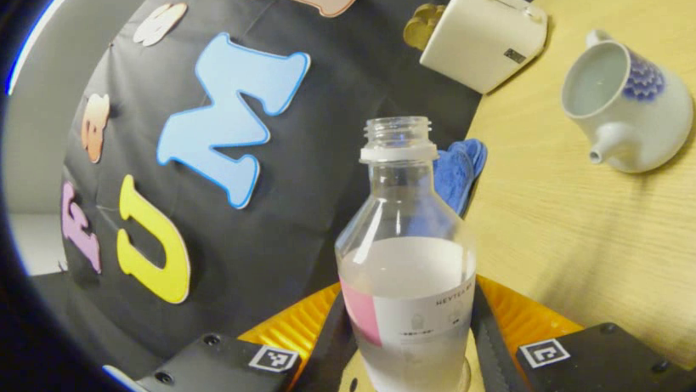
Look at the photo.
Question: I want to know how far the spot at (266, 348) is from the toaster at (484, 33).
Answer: 0.440 meters

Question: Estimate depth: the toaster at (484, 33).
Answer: 0.283 meters

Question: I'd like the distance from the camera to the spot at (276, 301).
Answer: 0.605 meters

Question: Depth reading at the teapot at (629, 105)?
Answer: 0.070 meters

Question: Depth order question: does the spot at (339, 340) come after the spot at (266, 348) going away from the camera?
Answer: yes

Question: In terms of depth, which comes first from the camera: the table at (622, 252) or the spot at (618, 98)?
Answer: the spot at (618, 98)

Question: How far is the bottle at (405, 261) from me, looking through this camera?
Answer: 0.095 meters

